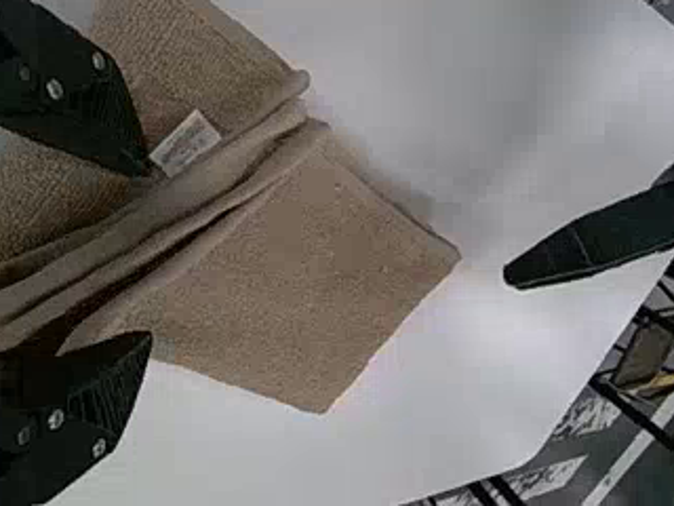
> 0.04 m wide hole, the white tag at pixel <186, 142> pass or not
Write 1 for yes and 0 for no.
1
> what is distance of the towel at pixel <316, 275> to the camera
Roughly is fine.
0.31 m
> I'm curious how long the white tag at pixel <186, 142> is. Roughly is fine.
0.04 m
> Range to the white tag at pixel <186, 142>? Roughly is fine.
0.24 m
